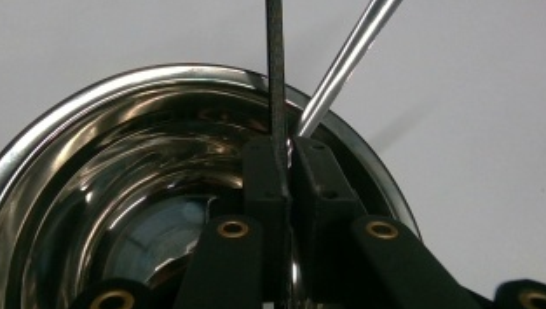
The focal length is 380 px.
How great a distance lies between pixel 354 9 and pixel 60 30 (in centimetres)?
18.3

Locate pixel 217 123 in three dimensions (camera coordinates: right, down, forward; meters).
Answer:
(-0.022, -0.012, 0.145)

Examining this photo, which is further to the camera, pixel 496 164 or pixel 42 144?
pixel 496 164

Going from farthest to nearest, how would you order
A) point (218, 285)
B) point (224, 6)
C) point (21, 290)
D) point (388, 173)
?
point (224, 6), point (388, 173), point (21, 290), point (218, 285)

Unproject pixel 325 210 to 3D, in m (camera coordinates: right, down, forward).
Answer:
(0.010, 0.011, 0.078)

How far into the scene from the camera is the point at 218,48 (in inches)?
8.19

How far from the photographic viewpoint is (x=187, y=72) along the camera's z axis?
0.13 m

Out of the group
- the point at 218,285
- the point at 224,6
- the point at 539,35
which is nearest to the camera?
the point at 218,285

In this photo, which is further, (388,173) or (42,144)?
(388,173)

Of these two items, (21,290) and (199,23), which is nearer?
(21,290)

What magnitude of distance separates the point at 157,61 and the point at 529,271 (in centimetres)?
22.4

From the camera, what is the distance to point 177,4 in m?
0.21

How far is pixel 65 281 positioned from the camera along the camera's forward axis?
0.346ft

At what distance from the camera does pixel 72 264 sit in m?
0.11

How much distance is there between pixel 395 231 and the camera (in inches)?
2.89

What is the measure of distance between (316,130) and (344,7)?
146 mm

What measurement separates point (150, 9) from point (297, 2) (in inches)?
3.69

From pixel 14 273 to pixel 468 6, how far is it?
33.5 centimetres

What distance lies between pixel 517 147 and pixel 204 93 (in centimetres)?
21.0

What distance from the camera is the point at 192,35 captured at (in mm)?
207

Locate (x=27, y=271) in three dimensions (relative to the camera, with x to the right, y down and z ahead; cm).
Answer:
(-7.2, 3.4, 10.6)

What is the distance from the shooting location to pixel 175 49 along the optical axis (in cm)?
19.9

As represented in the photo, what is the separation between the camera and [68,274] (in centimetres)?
10.9
